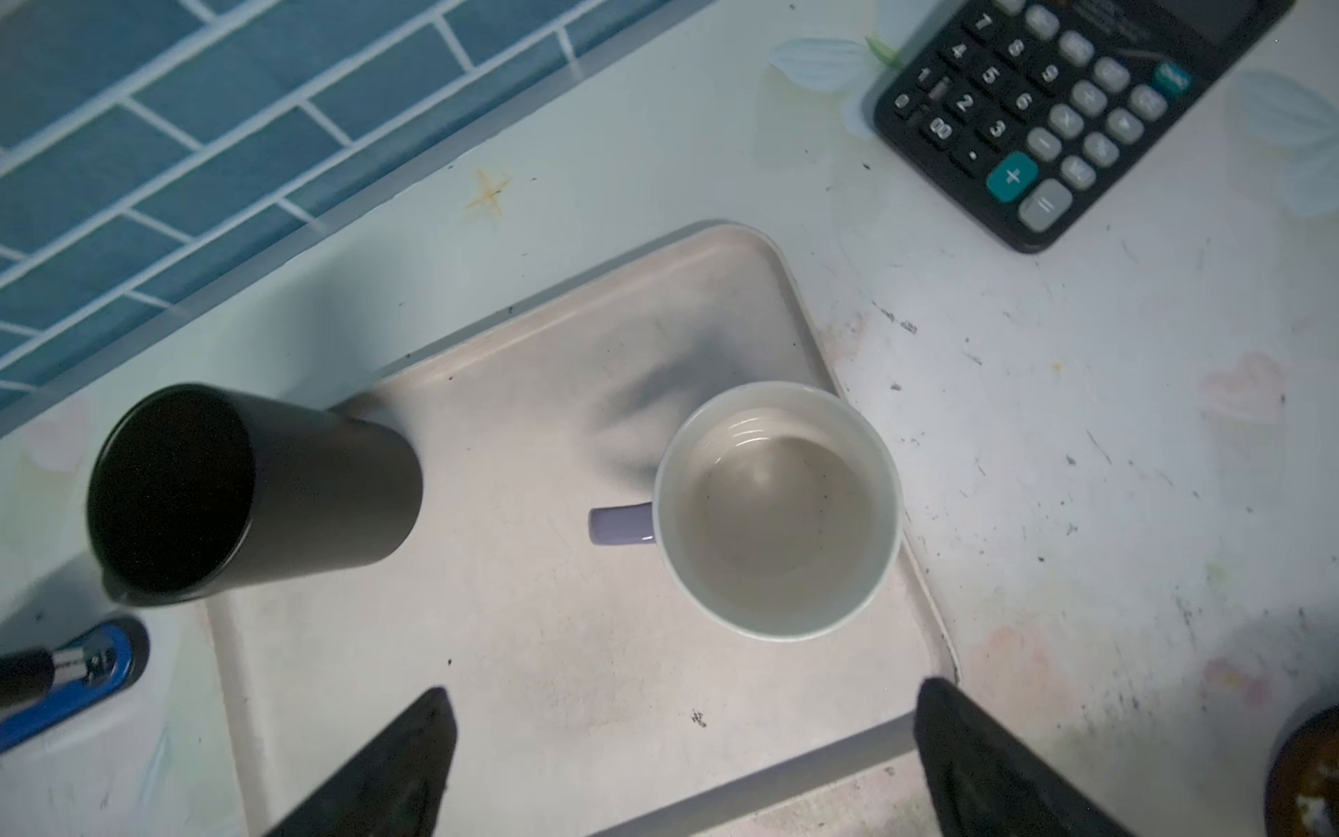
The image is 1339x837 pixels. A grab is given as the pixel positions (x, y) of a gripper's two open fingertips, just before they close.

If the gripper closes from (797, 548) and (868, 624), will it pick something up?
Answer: Yes

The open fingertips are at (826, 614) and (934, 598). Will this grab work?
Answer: No

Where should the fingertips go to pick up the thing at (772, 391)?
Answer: [[776, 567], [785, 652]]

